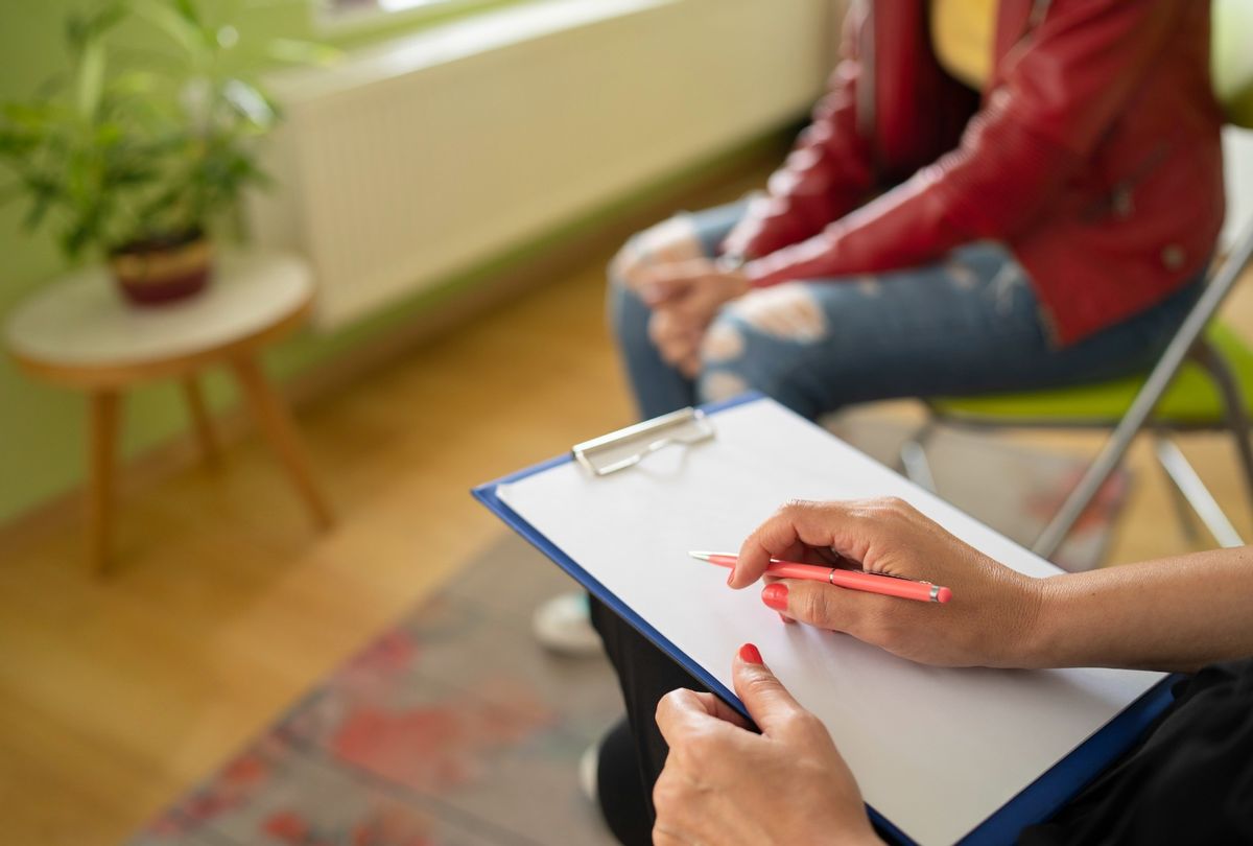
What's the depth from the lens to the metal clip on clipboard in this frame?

1.10 meters.

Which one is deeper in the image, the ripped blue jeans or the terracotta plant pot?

The terracotta plant pot is more distant.

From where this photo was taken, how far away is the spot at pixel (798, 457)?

Around 1.09 meters.

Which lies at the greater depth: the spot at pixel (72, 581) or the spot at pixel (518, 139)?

The spot at pixel (518, 139), by depth.

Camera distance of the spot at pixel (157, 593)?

The depth is 1.87 meters.

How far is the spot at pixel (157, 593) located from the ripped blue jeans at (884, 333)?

My estimate is 0.98 meters.

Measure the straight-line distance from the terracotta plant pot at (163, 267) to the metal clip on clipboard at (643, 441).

I'd say 0.91 meters.

